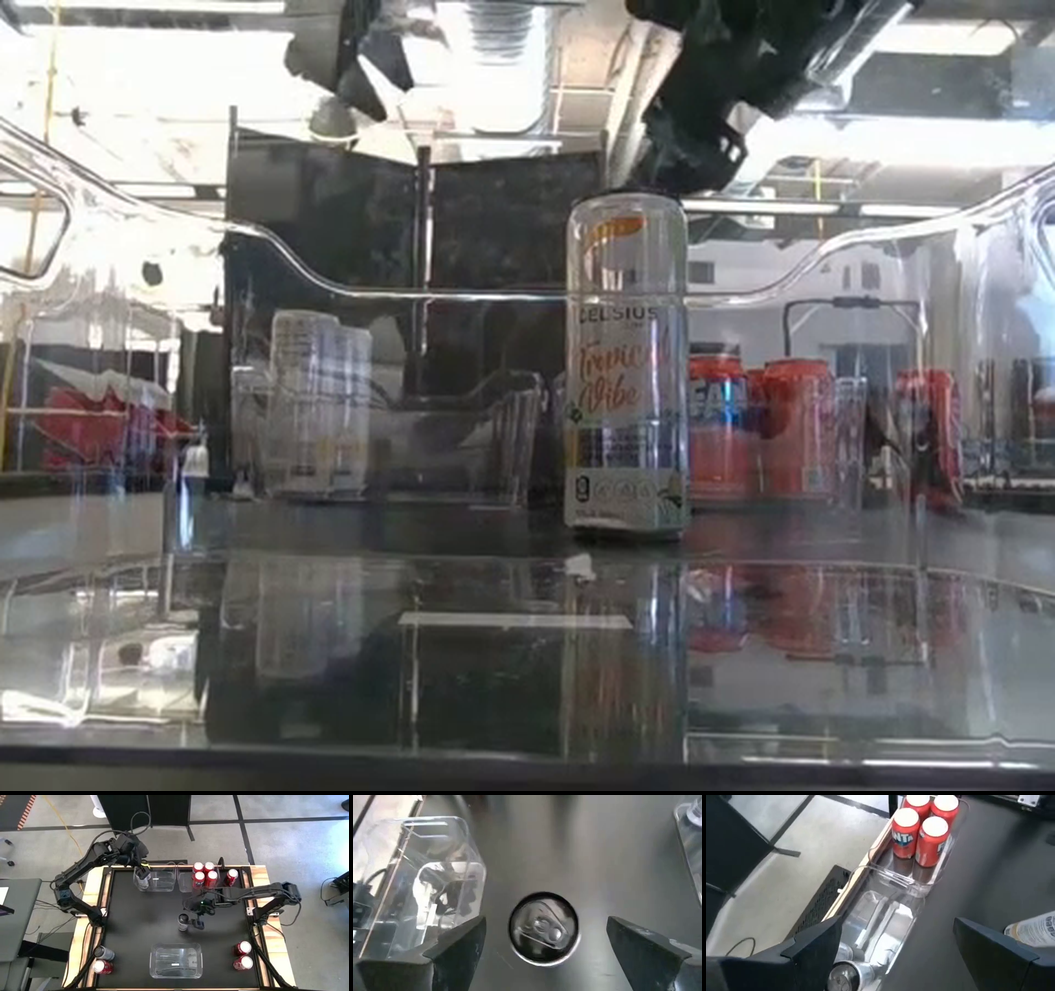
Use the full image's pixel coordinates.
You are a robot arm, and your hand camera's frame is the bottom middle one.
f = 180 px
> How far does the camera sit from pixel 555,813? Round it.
Depth: 38 cm.
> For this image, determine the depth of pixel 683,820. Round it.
Maybe 33 cm.
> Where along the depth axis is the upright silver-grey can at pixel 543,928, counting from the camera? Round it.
About 29 cm from the camera.
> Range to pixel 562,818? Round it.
Looks like 37 cm.
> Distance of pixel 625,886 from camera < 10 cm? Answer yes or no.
no
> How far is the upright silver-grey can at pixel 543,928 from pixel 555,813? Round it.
Best guess: 25 cm.
